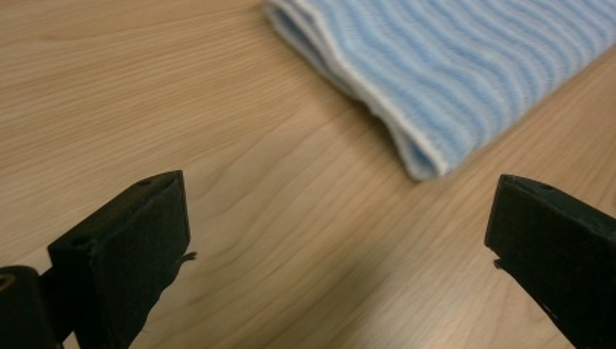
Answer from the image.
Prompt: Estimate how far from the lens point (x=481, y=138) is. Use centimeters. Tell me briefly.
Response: Point (x=481, y=138) sits 15.9 cm from the camera.

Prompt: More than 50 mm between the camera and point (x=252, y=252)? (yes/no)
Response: Yes.

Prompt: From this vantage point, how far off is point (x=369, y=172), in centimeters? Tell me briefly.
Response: Point (x=369, y=172) lies at roughly 14.8 cm from the camera.

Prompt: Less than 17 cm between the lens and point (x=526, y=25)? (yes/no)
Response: No.

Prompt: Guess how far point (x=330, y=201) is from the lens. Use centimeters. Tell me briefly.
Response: Relative to the camera, point (x=330, y=201) sits at a depth of 13.8 cm.

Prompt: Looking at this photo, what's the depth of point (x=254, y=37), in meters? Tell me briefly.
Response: Measured from the camera, point (x=254, y=37) is 0.176 m away.

